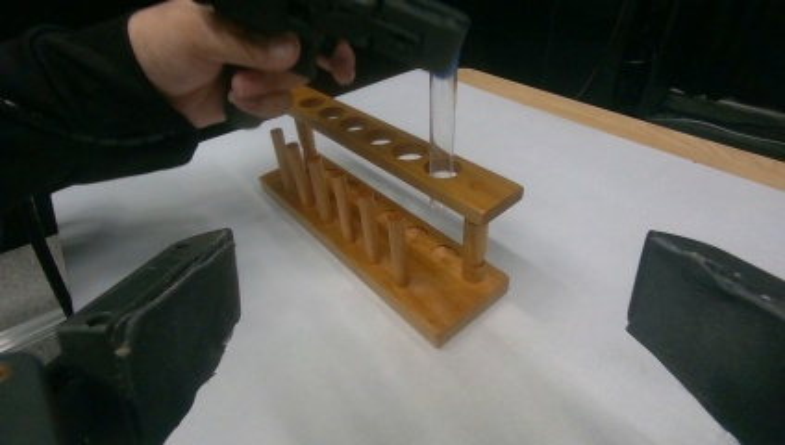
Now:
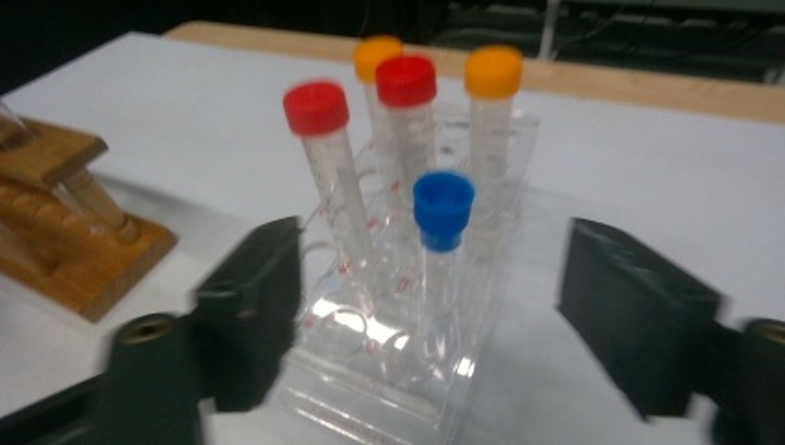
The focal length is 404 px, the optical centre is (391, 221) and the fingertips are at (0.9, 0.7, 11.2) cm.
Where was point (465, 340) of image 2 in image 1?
out of view
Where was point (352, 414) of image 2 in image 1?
out of view
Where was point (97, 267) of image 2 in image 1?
[449, 296]
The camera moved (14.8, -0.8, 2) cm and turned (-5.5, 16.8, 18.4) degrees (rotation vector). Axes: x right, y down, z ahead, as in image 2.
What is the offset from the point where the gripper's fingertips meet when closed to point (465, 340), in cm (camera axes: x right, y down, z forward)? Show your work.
Same point in image 1: out of view, so can't triangulate
Depth ≈ 13.7 cm
Right of the camera = (x - centre x) × depth / focal length = (465 - 391) × 13.7 / 404 = 2.5 cm
Down from the camera = (y - centre y) × depth / focal length = (340 - 221) × 13.7 / 404 = 4.0 cm
Offset = (right, down, depth) - fingertips = (2.5, 4.0, 13.7) - (0.9, 0.7, 11.2) = (1.6, 3.3, 2.5) cm
Between the fingers? no
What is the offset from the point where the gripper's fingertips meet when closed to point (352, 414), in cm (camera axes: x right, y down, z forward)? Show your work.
Same point in image 1: out of view, so can't triangulate
Depth ≈ 15.7 cm
Right of the camera = (x - centre x) × depth / focal length = (352 - 391) × 15.7 / 404 = -1.5 cm
Down from the camera = (y - centre y) × depth / focal length = (414 - 221) × 15.7 / 404 = 7.5 cm
Offset = (right, down, depth) - fingertips = (-1.5, 7.5, 15.7) - (0.9, 0.7, 11.2) = (-2.4, 6.8, 4.5) cm
Between the fingers? no
